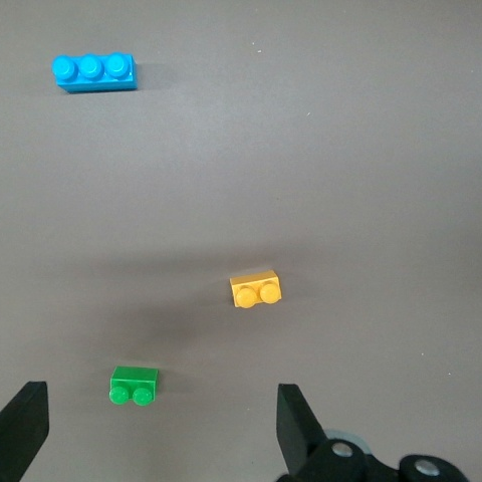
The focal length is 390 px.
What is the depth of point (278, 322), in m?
0.56
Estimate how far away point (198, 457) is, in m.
0.60
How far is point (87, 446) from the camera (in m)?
0.60
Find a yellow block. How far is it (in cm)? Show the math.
Position in the image: (256, 289)
Edge pixels: (232, 293), (280, 285)
Span in the image = √((280 − 232)² + (293 − 285)²) = 49 px
Physical span ≈ 6.2 cm
Depth = focal length × physical span ÷ span in the image = 390 × 6.2 ÷ 49 = 49.3 cm
